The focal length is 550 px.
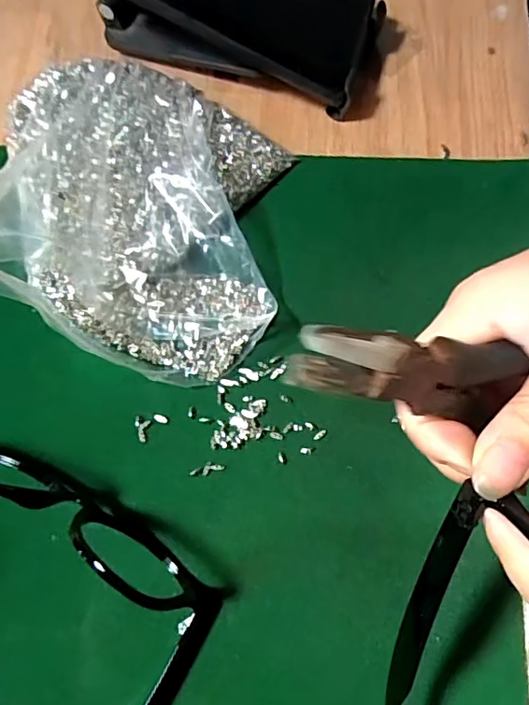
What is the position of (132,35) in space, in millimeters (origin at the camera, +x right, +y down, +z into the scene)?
(-72, -182, 362)

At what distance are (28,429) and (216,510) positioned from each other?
4.14 inches

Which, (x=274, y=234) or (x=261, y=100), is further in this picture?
(x=261, y=100)

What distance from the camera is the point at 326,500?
0.836 feet

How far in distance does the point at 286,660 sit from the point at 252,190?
240 mm

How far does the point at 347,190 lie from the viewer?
0.317m

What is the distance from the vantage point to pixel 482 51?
0.342 metres

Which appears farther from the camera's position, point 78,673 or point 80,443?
point 80,443

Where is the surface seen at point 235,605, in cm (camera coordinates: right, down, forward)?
(-1.3, 11.8, 24.5)

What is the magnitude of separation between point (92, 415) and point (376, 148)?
0.698 feet

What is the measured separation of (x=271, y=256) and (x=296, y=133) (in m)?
0.083

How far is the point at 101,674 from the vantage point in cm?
24.3

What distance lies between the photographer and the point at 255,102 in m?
0.351

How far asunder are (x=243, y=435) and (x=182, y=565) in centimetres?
6.7

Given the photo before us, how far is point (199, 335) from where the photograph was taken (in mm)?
294

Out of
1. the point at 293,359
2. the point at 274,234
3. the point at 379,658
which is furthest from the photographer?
the point at 274,234

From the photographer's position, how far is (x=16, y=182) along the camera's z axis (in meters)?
0.310

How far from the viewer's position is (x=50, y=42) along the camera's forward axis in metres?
0.385

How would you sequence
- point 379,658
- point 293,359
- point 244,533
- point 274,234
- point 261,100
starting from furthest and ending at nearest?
point 261,100 → point 274,234 → point 293,359 → point 244,533 → point 379,658

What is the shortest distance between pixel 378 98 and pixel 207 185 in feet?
0.396

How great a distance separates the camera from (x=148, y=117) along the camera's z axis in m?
0.310

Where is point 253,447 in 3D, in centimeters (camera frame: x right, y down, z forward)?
(-0.4, 4.8, 26.9)

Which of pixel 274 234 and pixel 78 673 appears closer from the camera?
pixel 78 673
